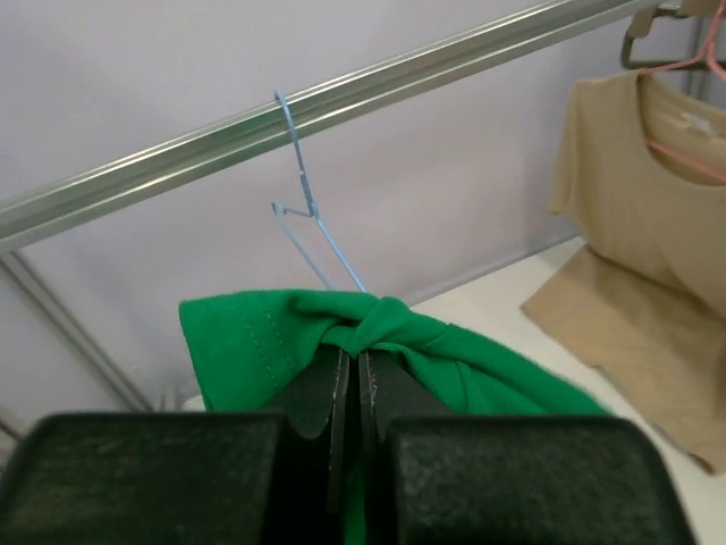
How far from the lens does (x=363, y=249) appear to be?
822 millimetres

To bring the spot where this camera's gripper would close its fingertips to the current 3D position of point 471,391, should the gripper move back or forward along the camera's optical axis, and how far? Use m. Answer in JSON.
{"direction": "back", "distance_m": 0.028}

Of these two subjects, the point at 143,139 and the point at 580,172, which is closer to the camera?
the point at 143,139

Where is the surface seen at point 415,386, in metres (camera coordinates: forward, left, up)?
(0.091, -0.010, -0.023)

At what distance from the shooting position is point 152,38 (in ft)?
1.832

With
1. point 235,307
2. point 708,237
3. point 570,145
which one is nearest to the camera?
point 235,307

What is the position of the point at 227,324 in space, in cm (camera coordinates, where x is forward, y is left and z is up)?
(12.5, 3.9, -1.3)

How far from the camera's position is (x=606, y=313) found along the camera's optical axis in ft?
2.402

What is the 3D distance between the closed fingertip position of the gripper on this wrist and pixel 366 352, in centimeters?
3.7

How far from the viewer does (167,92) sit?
596mm

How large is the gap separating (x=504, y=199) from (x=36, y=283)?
0.806 meters

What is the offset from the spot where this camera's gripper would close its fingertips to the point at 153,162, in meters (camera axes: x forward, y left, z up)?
(0.189, 0.161, 0.107)

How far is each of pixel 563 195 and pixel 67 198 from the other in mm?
720

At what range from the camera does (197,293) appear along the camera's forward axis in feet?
2.525

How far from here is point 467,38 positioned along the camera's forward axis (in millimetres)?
360

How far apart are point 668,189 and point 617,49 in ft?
1.205

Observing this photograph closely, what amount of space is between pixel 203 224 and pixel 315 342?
2.120ft

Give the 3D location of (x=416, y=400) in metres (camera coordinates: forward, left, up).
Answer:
(0.083, -0.010, -0.023)

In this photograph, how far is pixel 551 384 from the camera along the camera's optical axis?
0.130 meters

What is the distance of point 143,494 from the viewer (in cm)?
3.1

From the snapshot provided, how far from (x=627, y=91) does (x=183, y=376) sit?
856mm

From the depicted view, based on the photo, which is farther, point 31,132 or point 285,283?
point 285,283

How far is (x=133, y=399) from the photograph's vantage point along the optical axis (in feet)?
2.697

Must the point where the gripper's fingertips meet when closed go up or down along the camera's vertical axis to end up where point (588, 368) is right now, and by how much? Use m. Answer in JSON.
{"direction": "down", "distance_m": 0.122}

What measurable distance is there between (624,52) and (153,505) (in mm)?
663

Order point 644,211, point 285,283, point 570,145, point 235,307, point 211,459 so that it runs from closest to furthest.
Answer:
point 211,459, point 235,307, point 644,211, point 570,145, point 285,283

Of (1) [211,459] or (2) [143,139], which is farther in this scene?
(2) [143,139]
